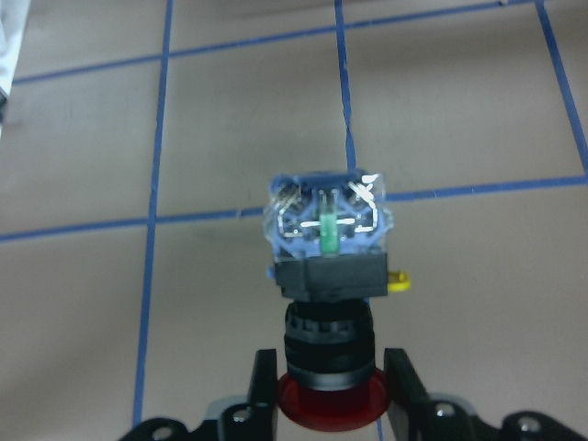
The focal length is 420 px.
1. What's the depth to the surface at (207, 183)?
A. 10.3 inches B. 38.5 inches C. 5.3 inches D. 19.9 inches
D.
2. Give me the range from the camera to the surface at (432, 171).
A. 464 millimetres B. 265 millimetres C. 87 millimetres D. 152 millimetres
A.
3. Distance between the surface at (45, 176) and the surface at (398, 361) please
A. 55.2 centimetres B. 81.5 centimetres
A.
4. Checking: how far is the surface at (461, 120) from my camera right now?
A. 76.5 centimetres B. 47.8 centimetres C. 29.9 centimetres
B.
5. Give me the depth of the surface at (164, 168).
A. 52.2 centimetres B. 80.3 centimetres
A.
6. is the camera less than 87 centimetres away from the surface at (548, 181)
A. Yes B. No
A.
